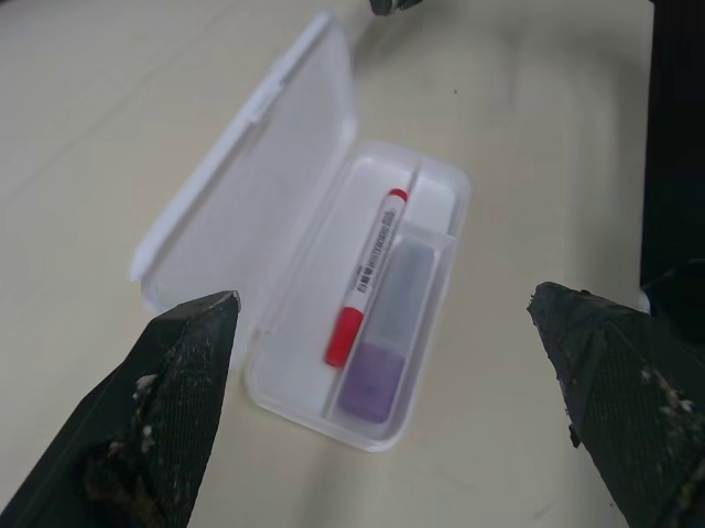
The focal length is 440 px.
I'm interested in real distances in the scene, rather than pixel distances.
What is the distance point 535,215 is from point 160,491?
0.302 meters

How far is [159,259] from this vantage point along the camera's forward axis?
150 mm

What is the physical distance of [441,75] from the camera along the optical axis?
0.375 m

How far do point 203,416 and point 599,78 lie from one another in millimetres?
465

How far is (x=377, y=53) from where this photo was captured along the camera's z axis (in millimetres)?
381

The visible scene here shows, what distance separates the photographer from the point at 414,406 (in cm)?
23.3

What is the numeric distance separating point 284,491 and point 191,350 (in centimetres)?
15.8

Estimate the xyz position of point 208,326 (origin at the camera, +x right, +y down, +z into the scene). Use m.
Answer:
(-0.028, 0.012, 0.084)

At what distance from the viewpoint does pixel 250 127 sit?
18.2cm

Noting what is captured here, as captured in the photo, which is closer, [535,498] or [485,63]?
[535,498]

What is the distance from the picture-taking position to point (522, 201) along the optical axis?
31.4cm

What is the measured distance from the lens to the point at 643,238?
31.1cm

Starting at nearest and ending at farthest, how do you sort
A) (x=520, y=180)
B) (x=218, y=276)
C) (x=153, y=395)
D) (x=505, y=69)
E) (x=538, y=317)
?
(x=153, y=395) → (x=538, y=317) → (x=218, y=276) → (x=520, y=180) → (x=505, y=69)

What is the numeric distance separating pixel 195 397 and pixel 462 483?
0.603 feet

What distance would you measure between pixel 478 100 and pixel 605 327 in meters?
0.332

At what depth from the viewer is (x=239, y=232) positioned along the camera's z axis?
200 mm

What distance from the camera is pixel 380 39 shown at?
0.391 m

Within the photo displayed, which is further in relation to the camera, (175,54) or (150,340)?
(175,54)

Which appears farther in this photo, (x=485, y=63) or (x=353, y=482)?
(x=485, y=63)

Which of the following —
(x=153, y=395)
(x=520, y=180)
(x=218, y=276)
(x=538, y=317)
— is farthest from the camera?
(x=520, y=180)

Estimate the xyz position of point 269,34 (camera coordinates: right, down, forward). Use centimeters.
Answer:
(-7.3, -20.3, 37.7)

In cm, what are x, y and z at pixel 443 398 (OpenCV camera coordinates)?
(4.9, 7.3, 23.7)

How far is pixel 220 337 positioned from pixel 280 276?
0.165 metres
